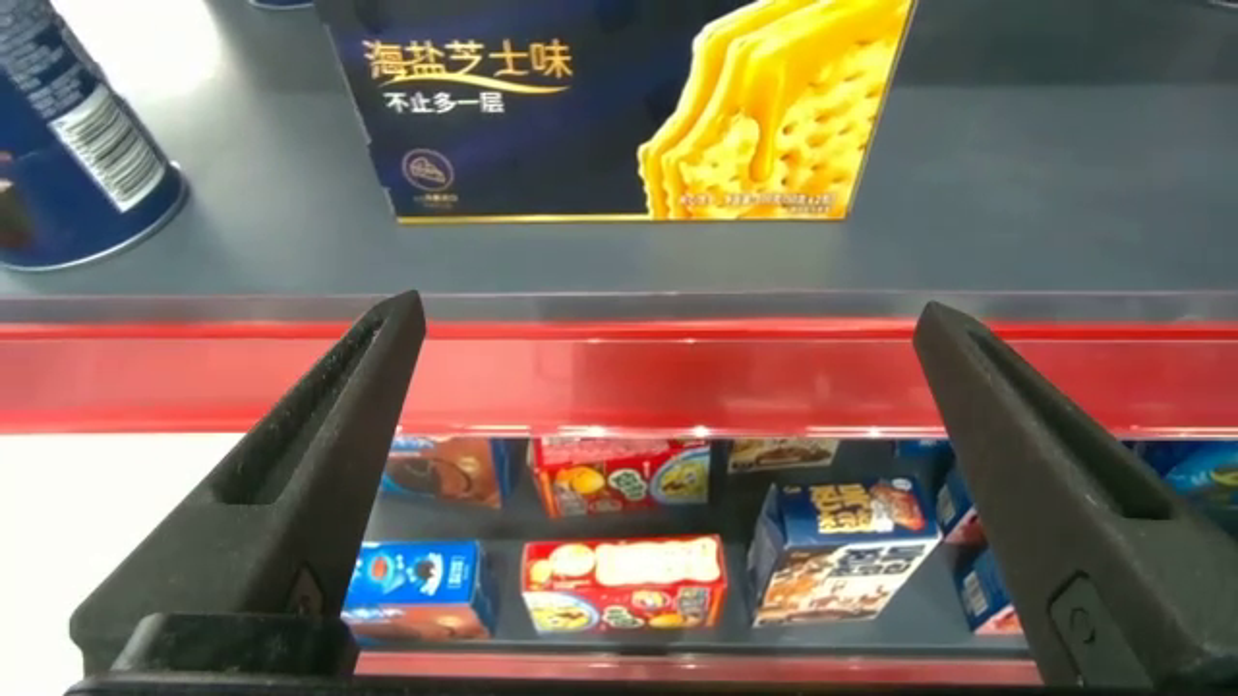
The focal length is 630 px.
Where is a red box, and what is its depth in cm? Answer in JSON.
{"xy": [604, 582], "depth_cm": 45.6}
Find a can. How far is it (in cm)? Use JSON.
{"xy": [91, 184], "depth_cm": 20.3}
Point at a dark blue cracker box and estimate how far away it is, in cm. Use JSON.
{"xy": [422, 592], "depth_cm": 45.4}
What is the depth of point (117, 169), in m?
0.207
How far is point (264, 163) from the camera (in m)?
0.244
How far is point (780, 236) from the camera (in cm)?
21.5
